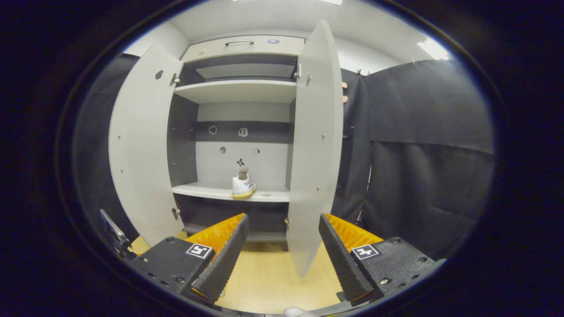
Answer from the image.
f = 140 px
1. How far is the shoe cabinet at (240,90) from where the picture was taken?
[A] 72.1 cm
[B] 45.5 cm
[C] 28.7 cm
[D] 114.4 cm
B
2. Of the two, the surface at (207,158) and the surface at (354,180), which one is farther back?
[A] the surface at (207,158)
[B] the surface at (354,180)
B
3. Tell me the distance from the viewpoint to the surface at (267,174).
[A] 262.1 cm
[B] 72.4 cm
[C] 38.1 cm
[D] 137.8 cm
B
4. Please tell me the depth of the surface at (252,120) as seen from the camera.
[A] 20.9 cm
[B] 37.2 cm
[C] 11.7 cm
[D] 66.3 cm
D
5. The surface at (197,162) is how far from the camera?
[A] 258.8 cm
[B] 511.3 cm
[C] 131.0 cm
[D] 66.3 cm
D
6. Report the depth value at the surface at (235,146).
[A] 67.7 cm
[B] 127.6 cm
A
